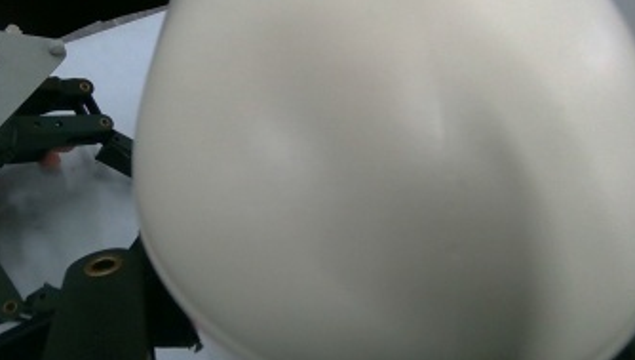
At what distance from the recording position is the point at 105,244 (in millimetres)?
230

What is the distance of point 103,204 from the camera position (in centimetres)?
24.4

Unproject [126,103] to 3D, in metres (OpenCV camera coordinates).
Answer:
(-0.138, -0.055, 0.289)

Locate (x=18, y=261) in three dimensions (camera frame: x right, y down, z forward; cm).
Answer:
(-16.6, 4.5, 22.2)

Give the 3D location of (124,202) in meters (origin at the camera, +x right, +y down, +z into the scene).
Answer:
(-0.117, 0.014, 0.246)

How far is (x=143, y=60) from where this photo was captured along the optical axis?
1.038 feet

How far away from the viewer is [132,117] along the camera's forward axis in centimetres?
28.3

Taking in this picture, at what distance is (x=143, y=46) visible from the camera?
0.33 metres

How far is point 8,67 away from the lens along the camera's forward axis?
14.2 centimetres

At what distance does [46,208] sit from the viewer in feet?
0.79

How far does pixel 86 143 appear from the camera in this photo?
0.22 m

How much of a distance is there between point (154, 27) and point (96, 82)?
0.07m

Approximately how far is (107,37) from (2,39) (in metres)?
0.21

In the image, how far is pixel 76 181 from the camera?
0.25 metres
